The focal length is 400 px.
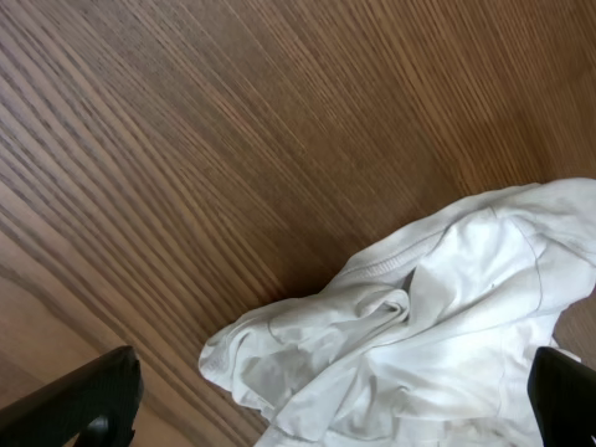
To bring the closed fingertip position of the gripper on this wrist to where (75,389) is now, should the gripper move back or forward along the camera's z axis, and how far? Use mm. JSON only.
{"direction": "back", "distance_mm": 18}

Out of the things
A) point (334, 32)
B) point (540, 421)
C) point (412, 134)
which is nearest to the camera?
point (540, 421)

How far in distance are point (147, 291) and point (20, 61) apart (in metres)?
0.13

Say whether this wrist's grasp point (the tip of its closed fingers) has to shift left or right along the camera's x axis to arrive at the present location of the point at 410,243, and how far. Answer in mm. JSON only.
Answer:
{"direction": "right", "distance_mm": 57}

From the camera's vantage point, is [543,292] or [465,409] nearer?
[543,292]

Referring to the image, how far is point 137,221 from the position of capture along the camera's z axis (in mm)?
225

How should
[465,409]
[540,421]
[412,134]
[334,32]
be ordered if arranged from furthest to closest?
[465,409] > [412,134] > [334,32] > [540,421]

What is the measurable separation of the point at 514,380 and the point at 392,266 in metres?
0.12

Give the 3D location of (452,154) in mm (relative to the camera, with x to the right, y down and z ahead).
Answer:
(90, -40, 227)

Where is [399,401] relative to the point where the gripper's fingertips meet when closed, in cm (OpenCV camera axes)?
(5.3, 7.5, 14.4)

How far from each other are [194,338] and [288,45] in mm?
178

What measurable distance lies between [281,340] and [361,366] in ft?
0.16

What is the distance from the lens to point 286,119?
0.21 m

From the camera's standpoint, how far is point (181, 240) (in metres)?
0.23

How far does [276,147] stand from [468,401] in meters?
0.20

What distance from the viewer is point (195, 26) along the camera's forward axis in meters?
0.19

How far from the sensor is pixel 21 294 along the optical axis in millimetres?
235

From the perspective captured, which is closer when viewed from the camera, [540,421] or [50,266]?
[540,421]

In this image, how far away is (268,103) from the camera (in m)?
0.21

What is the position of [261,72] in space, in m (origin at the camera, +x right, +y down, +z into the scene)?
(-0.018, -0.075, 0.203)

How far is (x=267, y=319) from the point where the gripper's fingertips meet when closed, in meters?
0.15

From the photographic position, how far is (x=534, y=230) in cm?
21.5

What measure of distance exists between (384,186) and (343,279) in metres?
0.06

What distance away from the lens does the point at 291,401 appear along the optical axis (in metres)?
0.23

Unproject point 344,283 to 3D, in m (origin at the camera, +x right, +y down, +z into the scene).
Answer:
(0.028, 0.036, 0.241)

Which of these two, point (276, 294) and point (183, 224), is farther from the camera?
point (276, 294)

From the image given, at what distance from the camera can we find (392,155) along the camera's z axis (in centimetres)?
22.4
